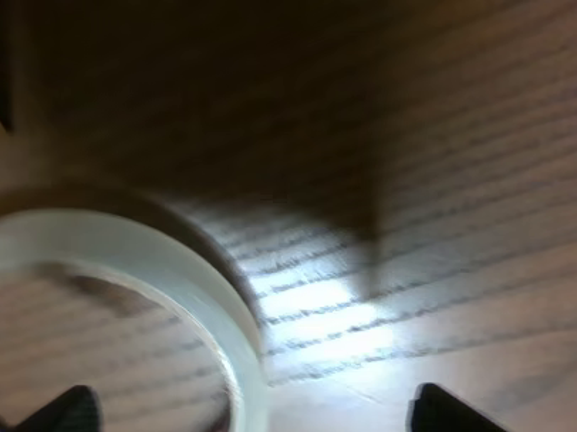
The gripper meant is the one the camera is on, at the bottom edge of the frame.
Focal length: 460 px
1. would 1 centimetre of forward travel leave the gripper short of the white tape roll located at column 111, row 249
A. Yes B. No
A
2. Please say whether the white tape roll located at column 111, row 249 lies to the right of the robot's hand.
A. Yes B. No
B
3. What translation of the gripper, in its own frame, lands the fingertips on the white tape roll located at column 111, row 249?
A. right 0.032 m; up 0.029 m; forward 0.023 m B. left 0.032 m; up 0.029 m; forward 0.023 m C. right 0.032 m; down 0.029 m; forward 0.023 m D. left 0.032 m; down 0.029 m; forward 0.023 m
B
